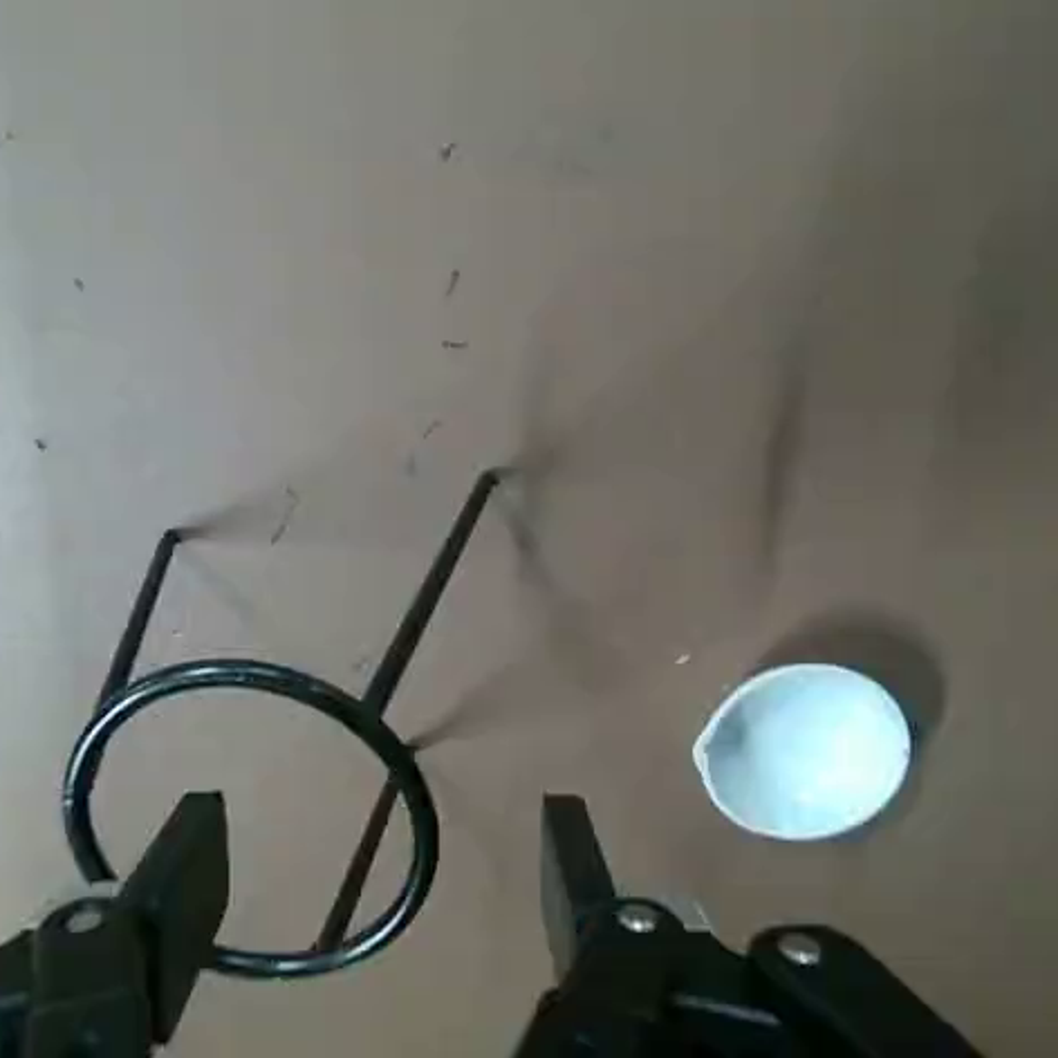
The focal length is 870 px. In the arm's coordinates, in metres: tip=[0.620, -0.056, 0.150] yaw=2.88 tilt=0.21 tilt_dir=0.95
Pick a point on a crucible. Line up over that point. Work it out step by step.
Crucible: pixel (805, 752)
Spot straight below the gripper: (402, 754)
Gap right in the picture ≈ 0.124 m
Gap up in the picture ≈ -0.066 m
Picture right, in the arm's axes = (cos(yaw), sin(yaw)) = (cos(2.88), sin(2.88)) = (-0.966, 0.259)
Picture up, in the arm's axes = (-sin(yaw), cos(yaw)) = (-0.259, -0.966)
Move = gap right × picture right + gap up × picture up = 0.124 × (-0.966, 0.259) + (-0.066) × (-0.259, -0.966) = (-0.103, 0.096) m
Goal = tip + move = (0.620, -0.056) + (-0.103, 0.096) = (0.517, 0.040) m
Distance to move = √((-0.103)² + 0.096²) = 0.141 m
Lined up before moving (within 0.02 m)? 0.141 ≥ 0.02, so no
